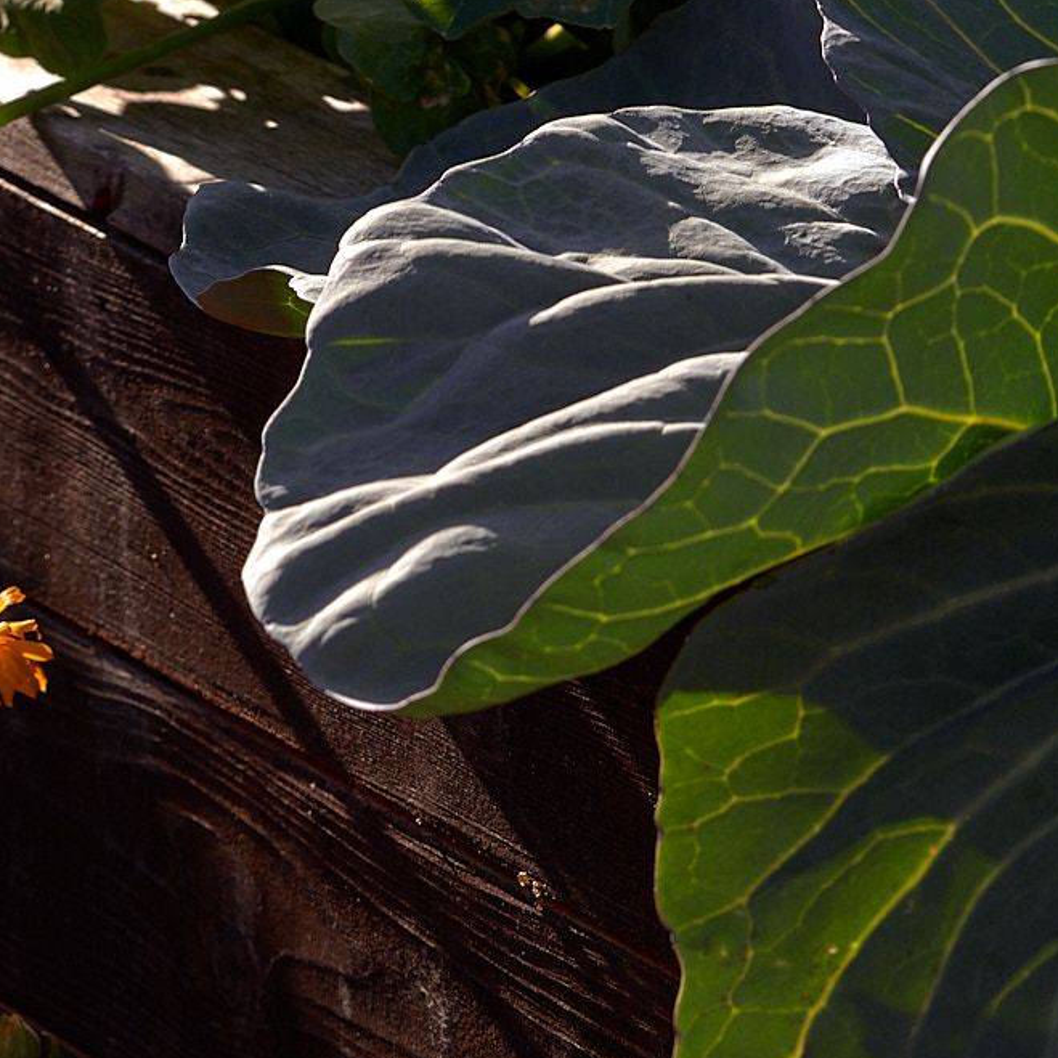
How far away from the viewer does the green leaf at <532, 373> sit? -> approximately 109.1cm
